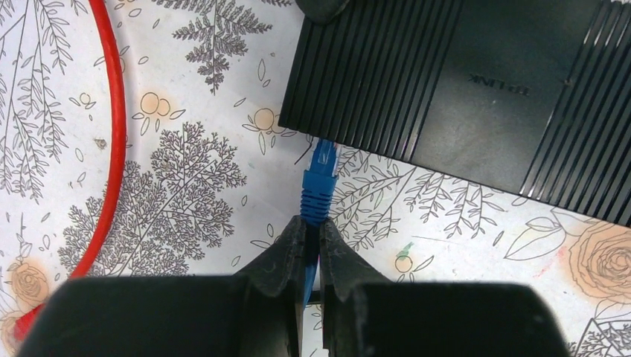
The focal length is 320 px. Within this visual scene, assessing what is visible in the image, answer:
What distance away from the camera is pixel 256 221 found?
159mm

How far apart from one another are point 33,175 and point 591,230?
0.918ft

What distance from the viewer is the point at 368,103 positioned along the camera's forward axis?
4.46 inches

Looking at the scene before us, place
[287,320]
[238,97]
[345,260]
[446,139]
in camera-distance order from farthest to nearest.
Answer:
[238,97] → [446,139] → [345,260] → [287,320]

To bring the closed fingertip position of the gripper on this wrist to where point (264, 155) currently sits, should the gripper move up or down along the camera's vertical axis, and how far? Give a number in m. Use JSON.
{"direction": "up", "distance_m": 0.031}

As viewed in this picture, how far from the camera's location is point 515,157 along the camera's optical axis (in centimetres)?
11.0

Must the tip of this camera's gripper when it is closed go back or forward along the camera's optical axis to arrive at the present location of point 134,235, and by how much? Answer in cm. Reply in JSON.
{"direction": "forward", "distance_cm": 2.4}

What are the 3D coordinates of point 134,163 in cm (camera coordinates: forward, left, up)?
(16.5, 9.5, 1.0)

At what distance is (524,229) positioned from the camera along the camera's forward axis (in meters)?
0.14

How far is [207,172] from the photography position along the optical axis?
0.521ft

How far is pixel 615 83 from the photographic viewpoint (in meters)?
0.10

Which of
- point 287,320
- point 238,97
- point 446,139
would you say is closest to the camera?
point 287,320

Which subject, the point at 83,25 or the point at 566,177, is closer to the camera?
the point at 566,177

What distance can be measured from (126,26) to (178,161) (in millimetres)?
69

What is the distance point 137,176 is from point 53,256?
0.08 metres

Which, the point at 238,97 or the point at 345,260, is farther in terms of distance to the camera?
the point at 238,97

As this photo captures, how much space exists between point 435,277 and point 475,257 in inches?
0.77

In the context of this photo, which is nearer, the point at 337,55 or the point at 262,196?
the point at 337,55

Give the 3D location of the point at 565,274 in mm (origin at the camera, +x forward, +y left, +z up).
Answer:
(138, -108, -40)

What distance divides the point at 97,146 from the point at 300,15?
0.12 metres

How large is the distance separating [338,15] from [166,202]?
0.406 ft

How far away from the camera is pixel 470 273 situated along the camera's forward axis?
145 millimetres

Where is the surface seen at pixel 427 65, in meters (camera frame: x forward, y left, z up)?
(0.108, -0.037, 0.039)

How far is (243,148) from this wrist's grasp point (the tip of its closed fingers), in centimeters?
4.8

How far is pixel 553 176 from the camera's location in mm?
109

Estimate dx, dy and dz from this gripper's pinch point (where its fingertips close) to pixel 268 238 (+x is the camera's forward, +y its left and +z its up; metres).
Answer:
(0.010, 0.022, -0.009)

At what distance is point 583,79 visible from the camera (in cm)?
10.2
